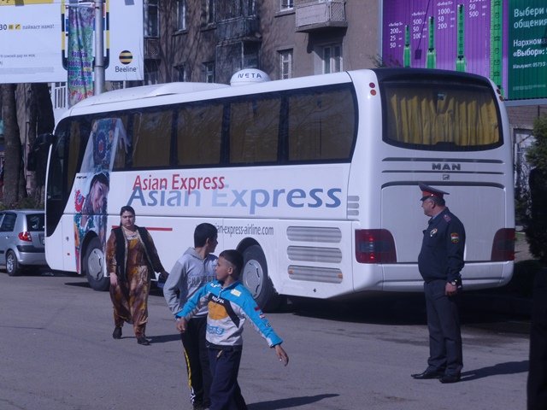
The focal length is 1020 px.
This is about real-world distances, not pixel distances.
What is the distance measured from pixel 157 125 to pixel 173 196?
146 centimetres

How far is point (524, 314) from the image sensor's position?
15414 millimetres

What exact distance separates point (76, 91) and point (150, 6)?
19.0 metres

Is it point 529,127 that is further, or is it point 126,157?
point 529,127

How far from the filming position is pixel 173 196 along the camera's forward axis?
1731 centimetres

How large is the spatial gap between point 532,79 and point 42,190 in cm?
1804

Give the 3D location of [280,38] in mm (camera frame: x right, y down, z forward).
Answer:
(267, -6108, 37406)

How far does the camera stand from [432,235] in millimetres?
9742

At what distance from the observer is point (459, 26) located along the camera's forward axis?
82.4 ft

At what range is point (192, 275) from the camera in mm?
8445

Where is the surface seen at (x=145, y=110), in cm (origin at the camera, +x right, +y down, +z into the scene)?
(-230, -170, 1831)

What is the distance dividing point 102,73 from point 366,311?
479 inches

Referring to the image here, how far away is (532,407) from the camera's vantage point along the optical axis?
346 cm

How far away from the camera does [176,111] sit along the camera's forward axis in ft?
57.4

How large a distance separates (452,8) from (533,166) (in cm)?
1059

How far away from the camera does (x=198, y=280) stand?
847 centimetres

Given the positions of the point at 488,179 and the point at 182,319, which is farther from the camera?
the point at 488,179

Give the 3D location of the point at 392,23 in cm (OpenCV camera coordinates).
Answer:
(322, -491, 2753)

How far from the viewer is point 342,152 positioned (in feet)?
45.8

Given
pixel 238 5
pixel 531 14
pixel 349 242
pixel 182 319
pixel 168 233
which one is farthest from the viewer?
pixel 238 5

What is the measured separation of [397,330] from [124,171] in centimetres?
699

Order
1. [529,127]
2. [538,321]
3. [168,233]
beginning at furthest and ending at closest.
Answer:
1. [529,127]
2. [168,233]
3. [538,321]

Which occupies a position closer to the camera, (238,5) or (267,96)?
(267,96)
